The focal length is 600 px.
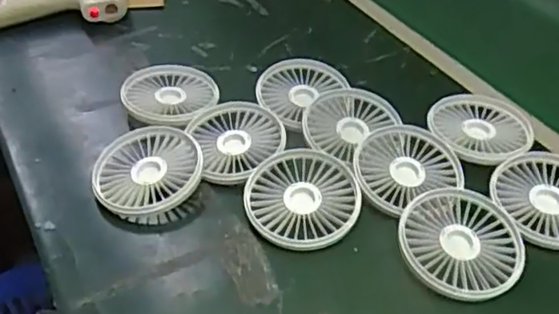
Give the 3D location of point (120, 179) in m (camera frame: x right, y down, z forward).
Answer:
(-0.125, 0.017, 0.473)

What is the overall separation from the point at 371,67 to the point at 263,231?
0.787ft

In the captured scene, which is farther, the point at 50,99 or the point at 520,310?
the point at 50,99

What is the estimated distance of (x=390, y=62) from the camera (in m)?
0.605

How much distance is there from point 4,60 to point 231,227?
32.0 centimetres

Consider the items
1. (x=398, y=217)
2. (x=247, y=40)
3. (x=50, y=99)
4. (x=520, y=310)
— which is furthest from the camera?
(x=247, y=40)

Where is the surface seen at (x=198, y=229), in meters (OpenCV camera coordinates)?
(-0.061, 0.054, 0.449)

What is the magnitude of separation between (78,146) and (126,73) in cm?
9.7

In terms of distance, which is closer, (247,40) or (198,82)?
(198,82)

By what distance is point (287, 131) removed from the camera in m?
0.518

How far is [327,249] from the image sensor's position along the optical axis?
0.433 metres

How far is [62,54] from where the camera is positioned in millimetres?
605

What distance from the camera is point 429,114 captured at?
1.739 ft

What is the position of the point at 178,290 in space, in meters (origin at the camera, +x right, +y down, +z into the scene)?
(-0.069, 0.091, 0.410)

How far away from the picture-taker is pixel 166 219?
1.503ft

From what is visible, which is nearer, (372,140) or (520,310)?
(520,310)

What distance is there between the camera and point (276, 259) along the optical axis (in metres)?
0.431

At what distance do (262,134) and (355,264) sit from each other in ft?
0.481

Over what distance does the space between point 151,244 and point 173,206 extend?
0.033 metres

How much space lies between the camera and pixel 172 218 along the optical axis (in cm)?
46.0

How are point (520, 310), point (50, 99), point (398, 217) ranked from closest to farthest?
point (520, 310)
point (398, 217)
point (50, 99)

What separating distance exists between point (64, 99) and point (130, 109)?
0.071 meters

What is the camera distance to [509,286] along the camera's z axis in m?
0.404
